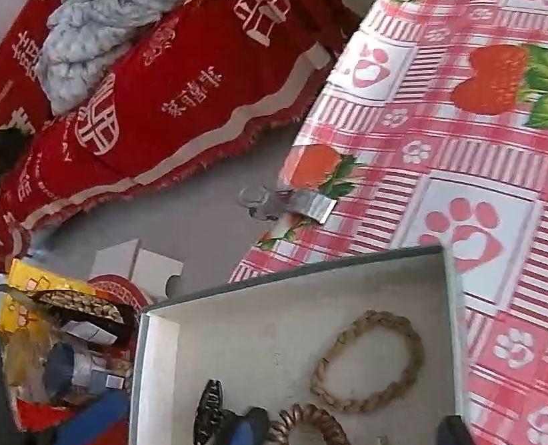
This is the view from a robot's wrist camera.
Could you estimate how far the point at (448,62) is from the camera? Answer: Around 10.5 in.
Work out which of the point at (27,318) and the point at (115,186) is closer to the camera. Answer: The point at (27,318).
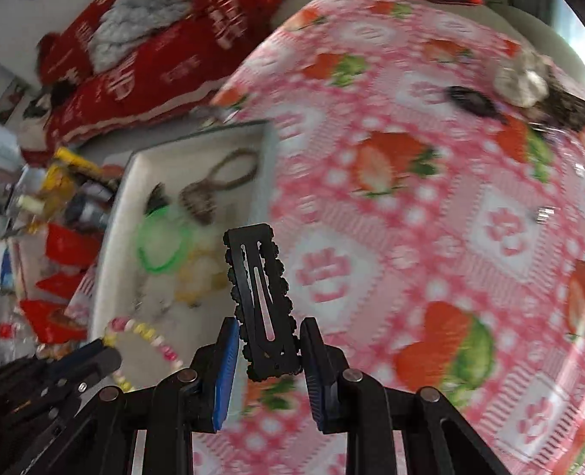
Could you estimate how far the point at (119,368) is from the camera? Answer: Around 5.6 in.
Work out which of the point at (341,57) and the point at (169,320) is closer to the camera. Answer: The point at (169,320).
